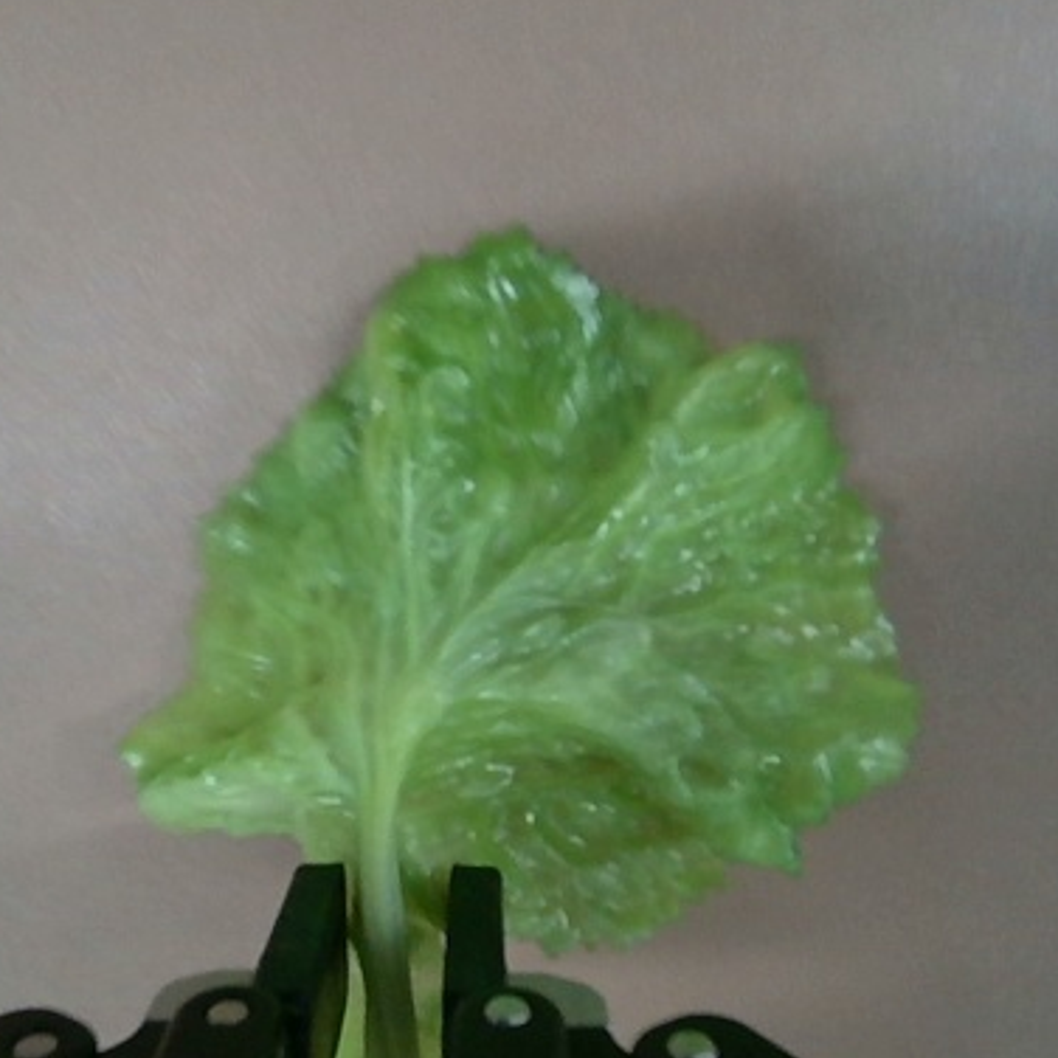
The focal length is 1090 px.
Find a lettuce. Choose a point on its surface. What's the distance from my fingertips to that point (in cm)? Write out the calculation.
Where the fingertips would meet: at (393, 970), depth ≈ 16.4 cm
Lettuce: at (544, 623), depth ≈ 17.2 cm
Forward = object depth - fingertip depth = 17.2 - 16.4 = 0.8 cm
Right of the fingertips ≈ 2.3 cm
Down from the fingertips ≈ -5.2 cm
Distance = √(forward² + right² + down²) = √(0.8² + 2.3² + (-5.2)²) = 5.7 cm
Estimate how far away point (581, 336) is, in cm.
17.3
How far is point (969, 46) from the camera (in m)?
0.178
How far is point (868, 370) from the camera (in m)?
0.188
